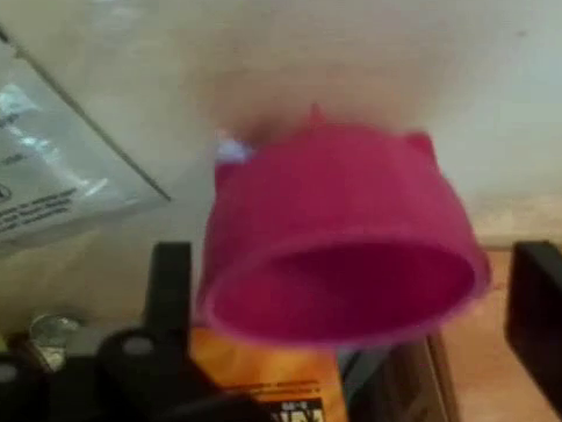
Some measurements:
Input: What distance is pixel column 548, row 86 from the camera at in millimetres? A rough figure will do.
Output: around 189 millimeters
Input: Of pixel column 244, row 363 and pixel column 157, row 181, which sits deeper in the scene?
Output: pixel column 244, row 363
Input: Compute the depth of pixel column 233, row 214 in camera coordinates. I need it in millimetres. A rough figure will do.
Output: around 171 millimeters
